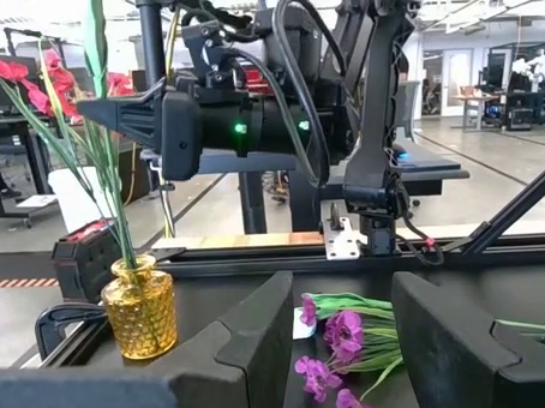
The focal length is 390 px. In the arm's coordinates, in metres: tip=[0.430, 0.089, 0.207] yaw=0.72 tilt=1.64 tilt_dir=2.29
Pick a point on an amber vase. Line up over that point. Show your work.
Amber vase: pixel (139, 315)
Spot straight below the gripper: below the picture
Gap right in the picture: about -0.197 m
Gap up in the picture: about 0.258 m
Picture right, in the arm's axes = (cos(yaw), sin(yaw)) = (cos(0.72), sin(0.72)) = (0.752, 0.659)
Picture up, in the arm's axes = (-sin(yaw), cos(yaw)) = (-0.659, 0.752)
Move = gap right * picture right + gap up * picture up = -0.197 * (0.752, 0.659) + 0.258 * (-0.659, 0.752) = (-0.318, 0.064) m
Goal = tip + move = (0.430, 0.089) + (-0.318, 0.064) = (0.112, 0.153) m
Distance to move = sqrt((-0.318)^2 + 0.064^2) = 0.324 m
Lined up to begin with (within 0.02 m)? 0.324 >= 0.02, so no
